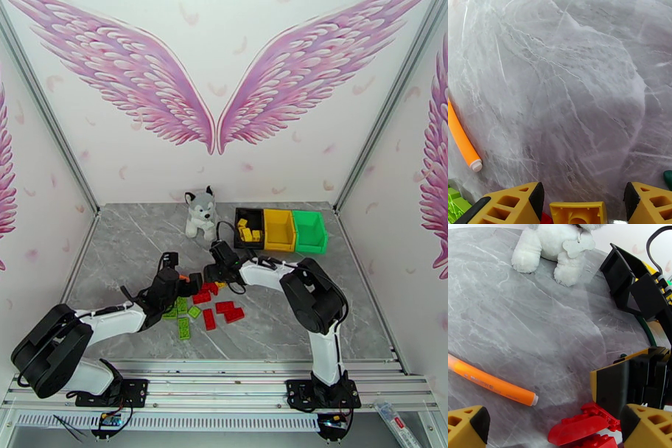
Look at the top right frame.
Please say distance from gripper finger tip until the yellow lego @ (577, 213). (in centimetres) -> about 1.7 cm
